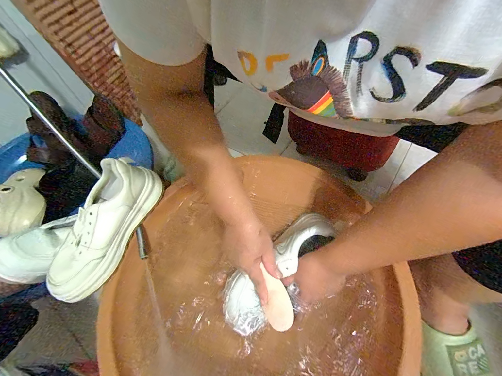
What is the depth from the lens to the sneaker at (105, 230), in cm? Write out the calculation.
Edge pixels: (137, 166), (70, 303)
True size across the view: about 26.1 cm
Size in the image = sqrt((137 - 70)^2 + (303 - 166)^2) = 153 px
Focal length: about 230 px
Distance = focal length * true size / size in the image = 230 * 26.1 / 153 = 39.2 cm
